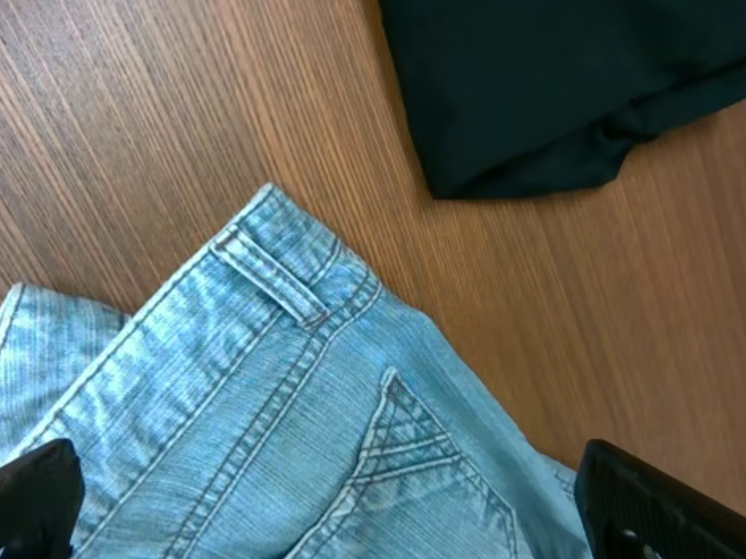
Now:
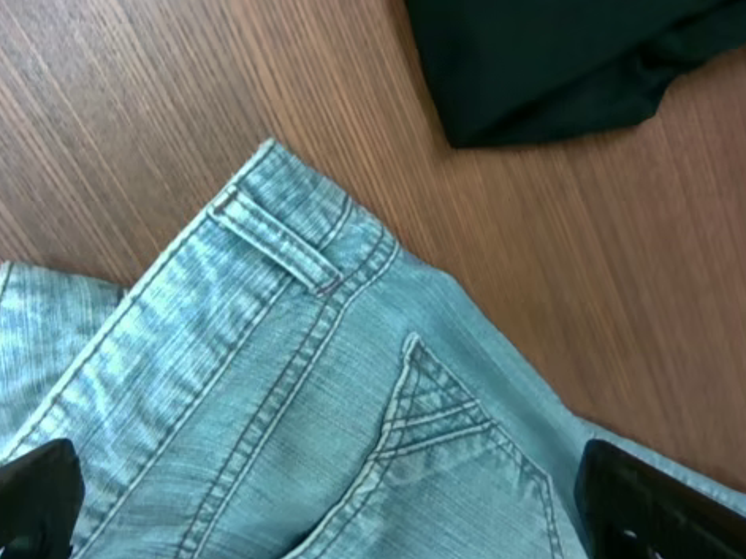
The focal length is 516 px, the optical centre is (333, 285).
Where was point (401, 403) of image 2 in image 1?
[378, 432]
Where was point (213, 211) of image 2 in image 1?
[214, 247]
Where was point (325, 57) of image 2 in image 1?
[322, 112]
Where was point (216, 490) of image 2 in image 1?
[199, 508]
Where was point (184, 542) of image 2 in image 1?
[165, 558]
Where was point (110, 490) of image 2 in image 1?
[101, 503]
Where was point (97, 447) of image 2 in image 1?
[92, 461]
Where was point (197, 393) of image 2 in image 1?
[189, 414]
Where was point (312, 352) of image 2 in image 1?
[298, 380]
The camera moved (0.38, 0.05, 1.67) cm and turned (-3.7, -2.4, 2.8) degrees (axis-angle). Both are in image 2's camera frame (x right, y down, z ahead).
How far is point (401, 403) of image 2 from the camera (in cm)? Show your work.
In image 1: (378, 432)
Lens distortion: small
Without the rotation = (378, 432) rotated by (3.7, 2.4, -2.8) degrees = (405, 394)
Shift in y = 394 - 403 = -9 px, too small to triangulate
Depth by eye: about 21.3 cm
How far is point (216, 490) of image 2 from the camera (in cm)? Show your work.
In image 1: (199, 508)
Lens distortion: small
Without the rotation = (199, 508) rotated by (3.7, 2.4, -2.8) degrees = (235, 473)
Shift in x = 235 - 216 = 19 px
Pixels from centre = 235 - 333 = -98 px
Depth = (focal length * move right - pixels from centre * move ahead) / shift = (516 * 0.38 - (-98) * 1.67) / 19 = (196.08 - (-163.66)) / 19 = 359.74 / 19 = 18.9 cm
